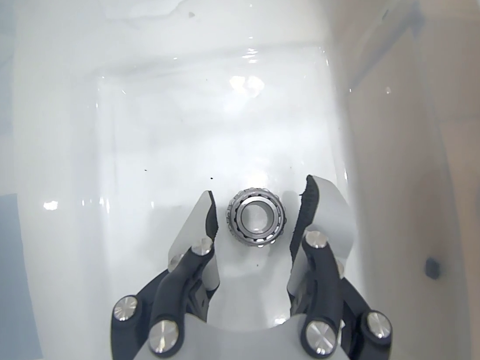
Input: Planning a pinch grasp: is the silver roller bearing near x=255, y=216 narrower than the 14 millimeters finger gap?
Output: No
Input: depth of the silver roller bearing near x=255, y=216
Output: About 5.2 inches
